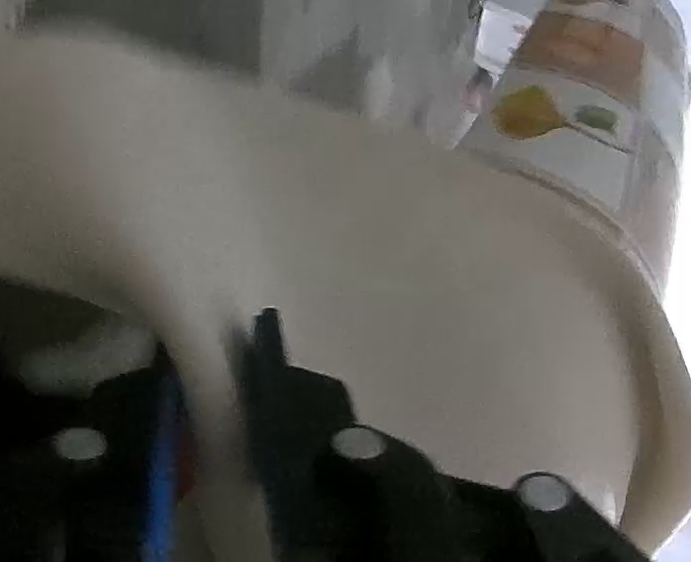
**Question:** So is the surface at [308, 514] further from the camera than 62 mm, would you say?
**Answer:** yes

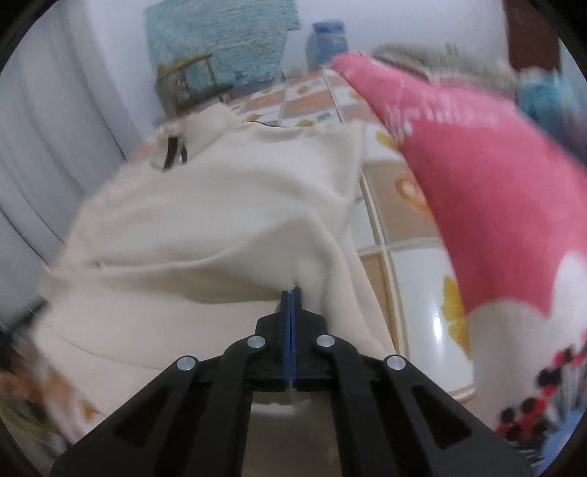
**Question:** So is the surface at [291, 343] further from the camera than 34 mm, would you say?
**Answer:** yes

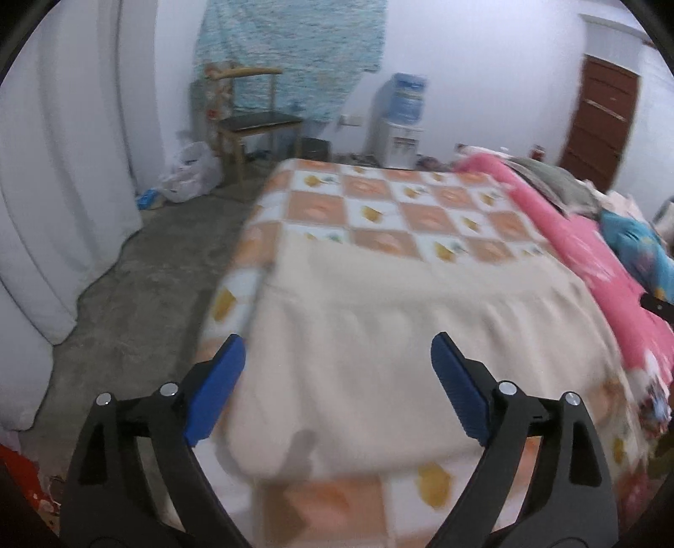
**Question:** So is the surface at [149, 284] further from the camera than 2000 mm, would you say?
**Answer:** no

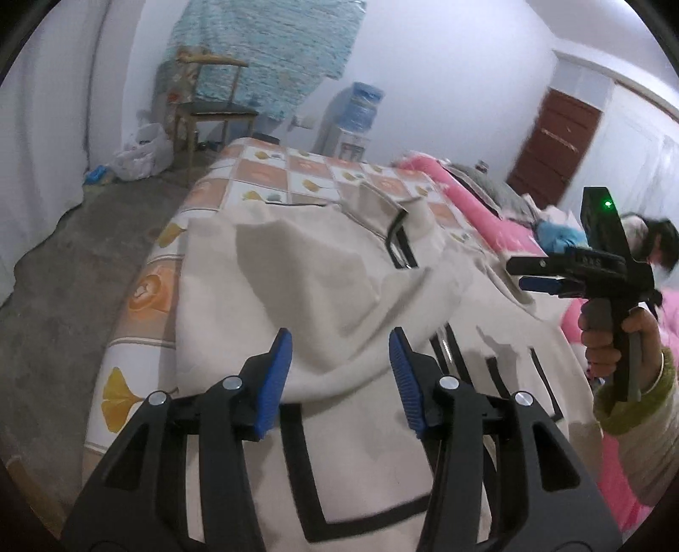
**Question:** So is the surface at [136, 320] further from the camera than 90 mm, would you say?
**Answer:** yes

